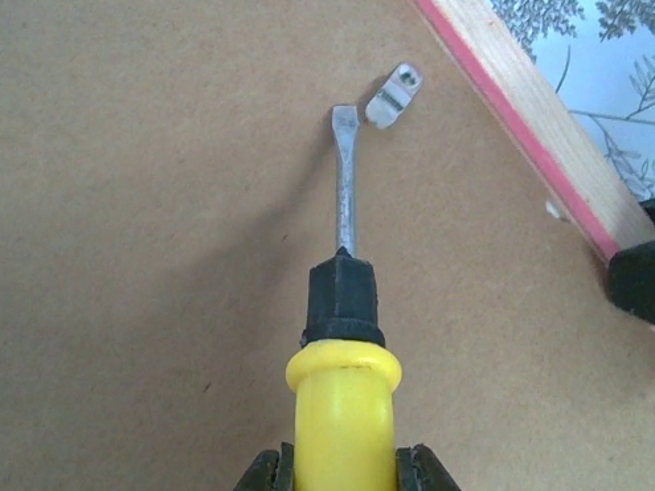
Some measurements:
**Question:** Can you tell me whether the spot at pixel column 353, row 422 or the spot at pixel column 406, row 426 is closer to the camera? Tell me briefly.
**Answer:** Pretty sure it's the spot at pixel column 353, row 422.

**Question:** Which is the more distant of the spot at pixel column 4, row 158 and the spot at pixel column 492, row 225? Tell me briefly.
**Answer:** It's the spot at pixel column 492, row 225.

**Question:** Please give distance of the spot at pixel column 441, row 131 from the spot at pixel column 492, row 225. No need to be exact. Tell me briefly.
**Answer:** Straight line: 3 cm.

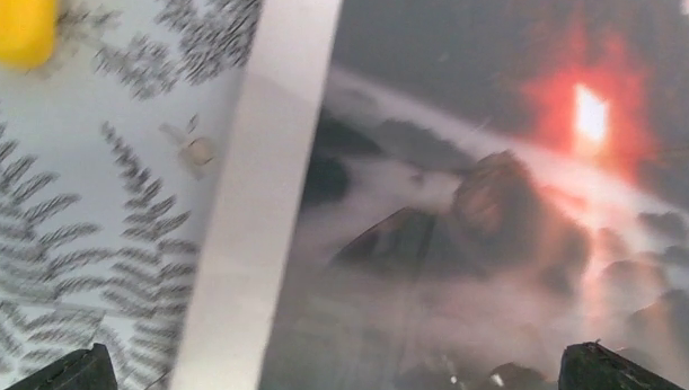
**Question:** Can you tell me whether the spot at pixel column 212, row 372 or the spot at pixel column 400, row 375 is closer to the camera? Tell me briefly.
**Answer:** Pretty sure it's the spot at pixel column 212, row 372.

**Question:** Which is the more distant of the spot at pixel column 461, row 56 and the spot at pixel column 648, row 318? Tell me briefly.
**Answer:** It's the spot at pixel column 648, row 318.

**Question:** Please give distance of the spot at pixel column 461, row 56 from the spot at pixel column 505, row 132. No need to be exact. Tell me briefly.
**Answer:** Straight line: 3 cm.

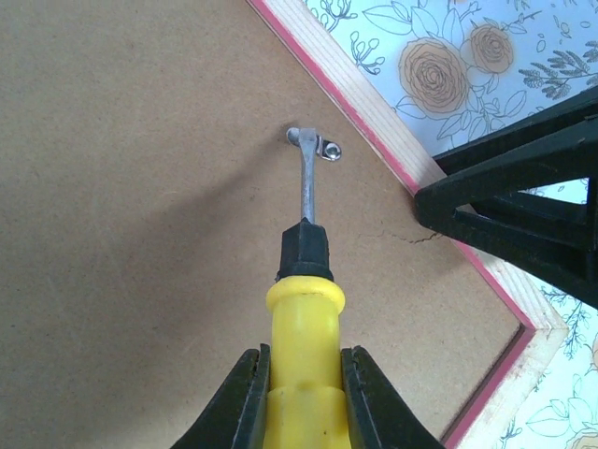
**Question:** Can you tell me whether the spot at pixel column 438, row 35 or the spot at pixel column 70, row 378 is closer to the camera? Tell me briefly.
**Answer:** Pretty sure it's the spot at pixel column 70, row 378.

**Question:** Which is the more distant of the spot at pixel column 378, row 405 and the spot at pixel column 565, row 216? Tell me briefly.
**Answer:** It's the spot at pixel column 565, row 216.

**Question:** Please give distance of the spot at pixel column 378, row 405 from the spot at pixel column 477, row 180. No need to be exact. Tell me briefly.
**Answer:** Straight line: 10 cm.

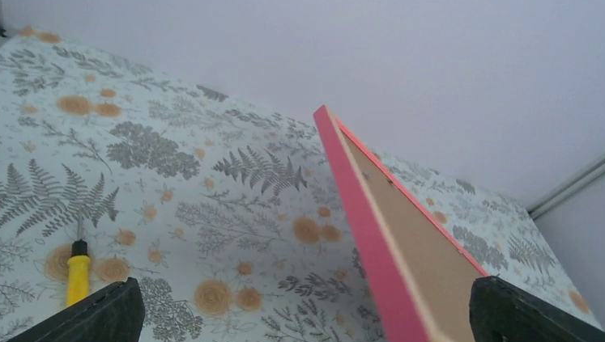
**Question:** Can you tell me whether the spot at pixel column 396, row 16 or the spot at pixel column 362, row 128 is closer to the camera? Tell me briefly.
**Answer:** Pretty sure it's the spot at pixel column 396, row 16.

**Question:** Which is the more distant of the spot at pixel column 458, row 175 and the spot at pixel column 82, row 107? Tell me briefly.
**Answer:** It's the spot at pixel column 458, row 175.

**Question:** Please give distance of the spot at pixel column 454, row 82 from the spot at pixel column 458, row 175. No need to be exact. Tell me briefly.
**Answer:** Straight line: 27 cm.

